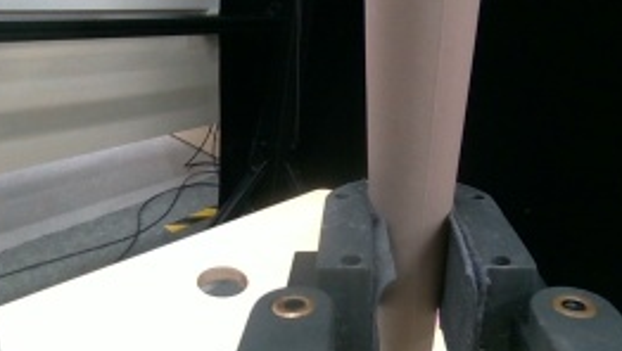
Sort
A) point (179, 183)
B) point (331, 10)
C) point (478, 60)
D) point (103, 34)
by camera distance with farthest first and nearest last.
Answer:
point (179, 183) > point (331, 10) > point (478, 60) > point (103, 34)

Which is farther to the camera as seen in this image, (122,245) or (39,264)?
(122,245)

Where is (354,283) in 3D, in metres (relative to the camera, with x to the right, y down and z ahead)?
(0.007, 0.016, 0.076)

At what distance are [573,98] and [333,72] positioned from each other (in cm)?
65.5

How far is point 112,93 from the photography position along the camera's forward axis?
5.374 ft

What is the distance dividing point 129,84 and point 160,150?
48.2 centimetres

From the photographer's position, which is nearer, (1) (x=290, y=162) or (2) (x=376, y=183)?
(2) (x=376, y=183)

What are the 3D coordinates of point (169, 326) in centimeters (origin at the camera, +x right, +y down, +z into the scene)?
(-12.2, 13.2, 45.6)

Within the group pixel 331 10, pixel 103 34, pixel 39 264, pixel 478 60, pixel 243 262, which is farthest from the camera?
pixel 39 264

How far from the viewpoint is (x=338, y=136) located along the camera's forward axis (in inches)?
60.66

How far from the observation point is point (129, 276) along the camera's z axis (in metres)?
0.51

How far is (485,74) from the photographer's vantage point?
1.21m

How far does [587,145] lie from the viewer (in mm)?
1098

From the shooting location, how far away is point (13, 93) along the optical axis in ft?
4.66

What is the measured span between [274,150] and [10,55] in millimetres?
724

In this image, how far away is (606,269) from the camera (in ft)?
3.72

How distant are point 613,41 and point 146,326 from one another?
102.9cm

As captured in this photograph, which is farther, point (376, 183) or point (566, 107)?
point (566, 107)

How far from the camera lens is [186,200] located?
1969 mm

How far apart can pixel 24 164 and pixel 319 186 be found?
84.0 centimetres

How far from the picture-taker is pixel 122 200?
6.250ft

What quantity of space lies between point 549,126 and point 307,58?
70.7 centimetres

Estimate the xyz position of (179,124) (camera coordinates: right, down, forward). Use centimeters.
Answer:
(-46.3, -18.0, 188.3)
